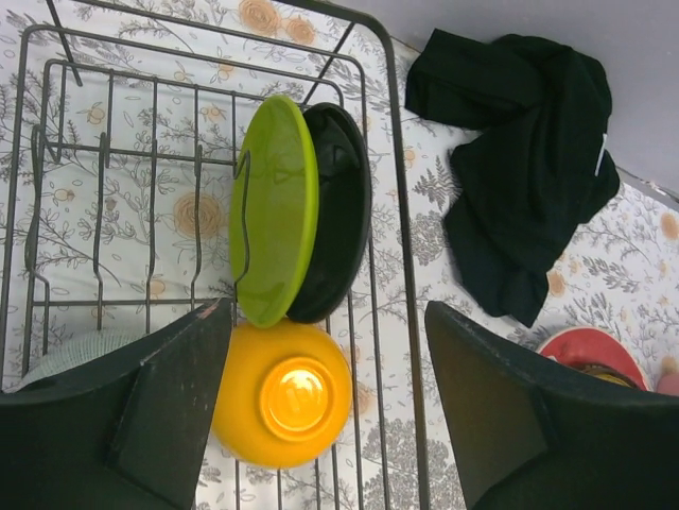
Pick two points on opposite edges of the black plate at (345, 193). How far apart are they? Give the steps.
Real size ~ 12.7 cm
Edges: (325, 316), (341, 109)
Size in pixels = sqrt((341 - 325)**2 + (316 - 109)**2) = 208 px
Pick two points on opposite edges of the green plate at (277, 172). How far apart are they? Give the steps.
Real size ~ 13.9 cm
Edges: (263, 327), (284, 97)
Size in pixels = sqrt((284 - 263)**2 + (327 - 97)**2) = 231 px
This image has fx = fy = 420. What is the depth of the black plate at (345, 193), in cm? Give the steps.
Depth = focal length * real size / size in pixels = 420 * 12.7 / 208 = 25.6 cm
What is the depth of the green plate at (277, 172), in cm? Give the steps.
Depth = focal length * real size / size in pixels = 420 * 13.9 / 231 = 25.3 cm
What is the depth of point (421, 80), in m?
0.426
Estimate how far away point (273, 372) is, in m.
0.258
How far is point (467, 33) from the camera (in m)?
0.437
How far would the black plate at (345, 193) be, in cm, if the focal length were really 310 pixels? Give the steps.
Depth = focal length * real size / size in pixels = 310 * 12.7 / 208 = 18.9 cm
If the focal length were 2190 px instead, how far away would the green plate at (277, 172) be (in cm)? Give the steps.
Depth = focal length * real size / size in pixels = 2190 * 13.9 / 231 = 131.8 cm
